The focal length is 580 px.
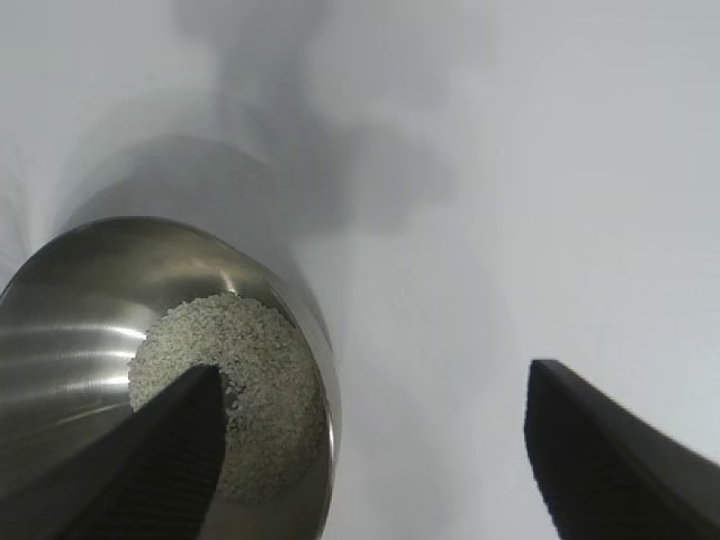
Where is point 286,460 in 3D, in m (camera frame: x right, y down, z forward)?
(-0.043, 0.113, 0.321)

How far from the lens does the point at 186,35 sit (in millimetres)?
377

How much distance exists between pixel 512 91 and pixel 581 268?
0.349 feet

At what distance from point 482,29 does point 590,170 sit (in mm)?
102

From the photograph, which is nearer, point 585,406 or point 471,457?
point 585,406

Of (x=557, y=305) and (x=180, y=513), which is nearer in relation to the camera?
(x=180, y=513)

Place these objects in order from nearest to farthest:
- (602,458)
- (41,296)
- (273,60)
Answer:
(602,458) < (41,296) < (273,60)

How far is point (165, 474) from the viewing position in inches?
3.61

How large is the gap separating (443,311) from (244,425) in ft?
0.43

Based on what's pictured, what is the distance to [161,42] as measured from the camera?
1.248 ft

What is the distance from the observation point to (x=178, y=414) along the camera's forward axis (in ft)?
0.32

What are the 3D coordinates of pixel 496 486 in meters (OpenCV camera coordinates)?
(0.072, 0.124, 0.315)

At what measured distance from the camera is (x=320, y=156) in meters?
0.35

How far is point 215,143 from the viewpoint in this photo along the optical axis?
0.37 meters

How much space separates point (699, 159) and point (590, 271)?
8.0 cm

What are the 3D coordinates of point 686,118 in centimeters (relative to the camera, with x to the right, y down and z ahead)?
(17.0, -7.3, 30.8)

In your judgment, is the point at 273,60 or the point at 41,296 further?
the point at 273,60

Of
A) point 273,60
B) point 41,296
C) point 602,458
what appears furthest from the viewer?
point 273,60

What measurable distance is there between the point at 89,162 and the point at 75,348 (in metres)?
0.13

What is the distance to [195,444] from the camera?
0.340 ft

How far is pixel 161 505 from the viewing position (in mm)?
90

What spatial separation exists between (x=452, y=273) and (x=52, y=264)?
0.676ft

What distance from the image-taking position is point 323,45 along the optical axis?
0.35 metres
